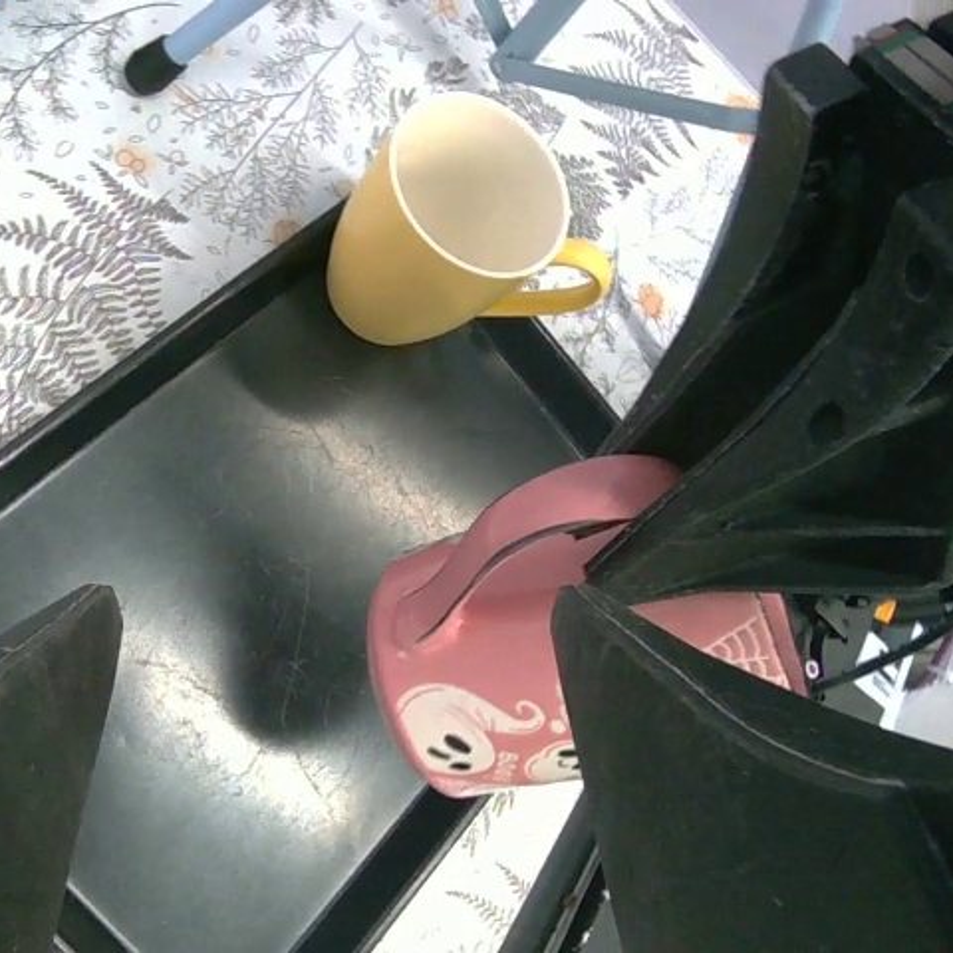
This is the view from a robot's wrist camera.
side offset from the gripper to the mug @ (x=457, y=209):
5.0 centimetres right
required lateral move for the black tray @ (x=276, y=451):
left
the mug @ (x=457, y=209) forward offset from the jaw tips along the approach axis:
26.9 centimetres
